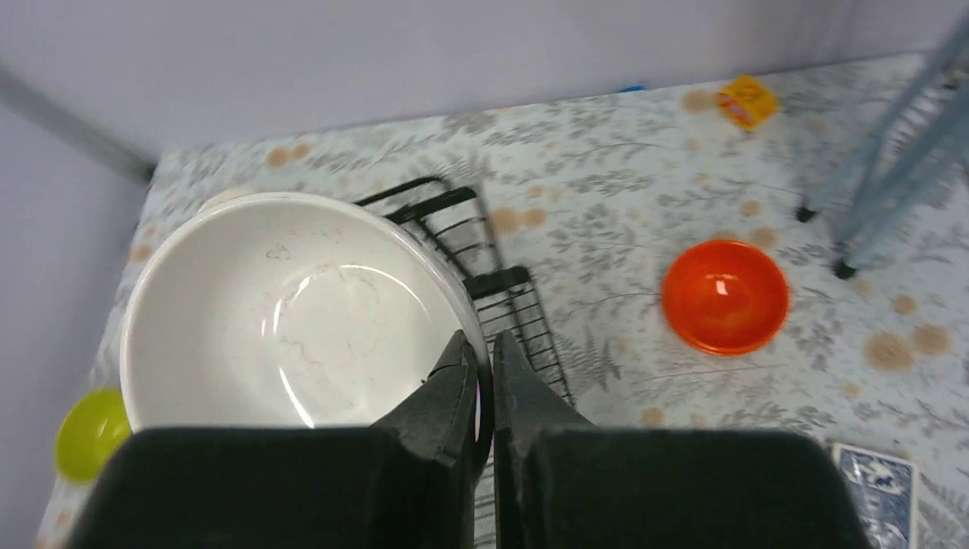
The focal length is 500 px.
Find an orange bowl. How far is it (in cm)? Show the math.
Position in the image: (725, 285)
Endpoints: (682, 254), (768, 341)
Size in the image = sqrt((768 - 682)**2 + (341 - 254)**2) = 122 px
Actual size ~ 11.1 cm
Distance from the camera = focal length * actual size / size in the image = 500 * 11.1 / 122 = 45.5 cm
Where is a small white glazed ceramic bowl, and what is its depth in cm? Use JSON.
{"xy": [297, 309], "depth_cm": 17.8}
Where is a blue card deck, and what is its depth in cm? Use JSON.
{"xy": [879, 475], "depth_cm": 43.0}
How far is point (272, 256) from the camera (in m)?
0.16
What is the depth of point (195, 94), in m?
0.69
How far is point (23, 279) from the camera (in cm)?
67.1
